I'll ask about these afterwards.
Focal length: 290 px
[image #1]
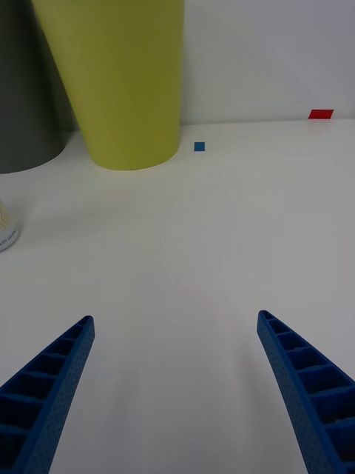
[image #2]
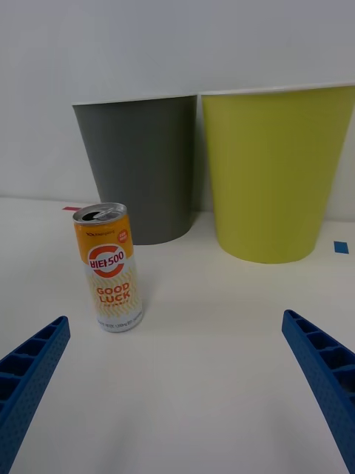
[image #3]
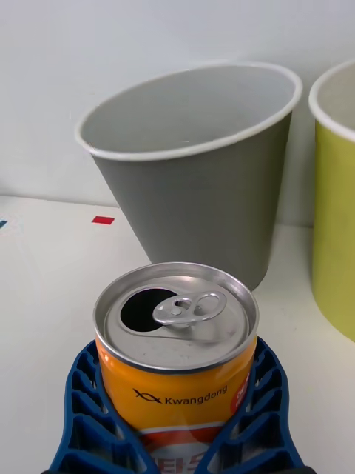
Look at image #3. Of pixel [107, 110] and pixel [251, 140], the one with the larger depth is pixel [107, 110].
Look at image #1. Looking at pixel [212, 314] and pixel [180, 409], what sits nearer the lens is pixel [180, 409].
